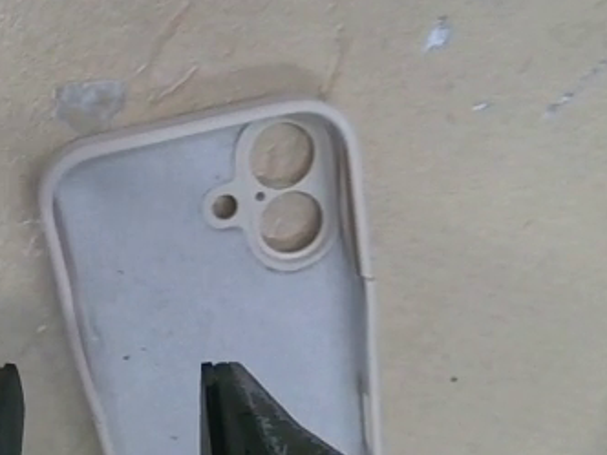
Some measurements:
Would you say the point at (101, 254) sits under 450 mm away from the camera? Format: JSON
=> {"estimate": true}
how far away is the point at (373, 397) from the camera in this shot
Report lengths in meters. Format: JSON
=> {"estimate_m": 0.231}
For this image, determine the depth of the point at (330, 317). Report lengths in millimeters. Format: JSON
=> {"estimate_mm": 218}
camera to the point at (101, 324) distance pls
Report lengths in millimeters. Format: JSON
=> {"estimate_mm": 196}
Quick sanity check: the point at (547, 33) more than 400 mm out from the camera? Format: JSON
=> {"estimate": false}
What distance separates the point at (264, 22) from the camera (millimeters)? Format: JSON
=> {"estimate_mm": 181}
